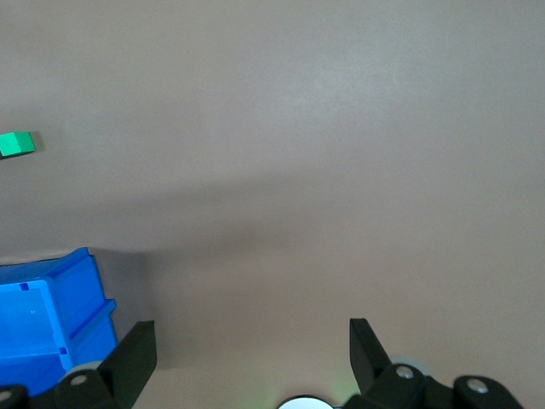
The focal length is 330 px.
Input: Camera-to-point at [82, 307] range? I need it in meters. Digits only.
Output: 0.586
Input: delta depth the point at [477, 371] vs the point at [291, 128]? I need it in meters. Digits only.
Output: 0.088
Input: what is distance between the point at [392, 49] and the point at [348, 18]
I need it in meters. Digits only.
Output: 0.086
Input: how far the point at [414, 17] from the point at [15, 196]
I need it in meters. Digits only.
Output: 0.778
